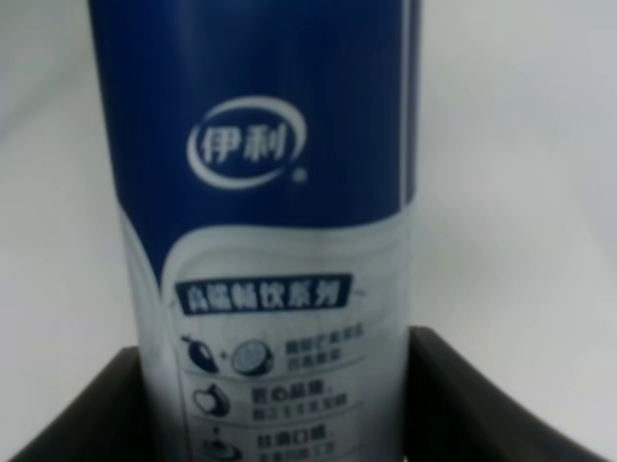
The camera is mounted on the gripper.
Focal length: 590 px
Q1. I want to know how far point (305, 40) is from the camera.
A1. 7.2 cm

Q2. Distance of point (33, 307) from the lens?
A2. 23.8 cm

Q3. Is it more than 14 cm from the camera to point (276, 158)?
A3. no

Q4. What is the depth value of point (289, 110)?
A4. 7.5 cm

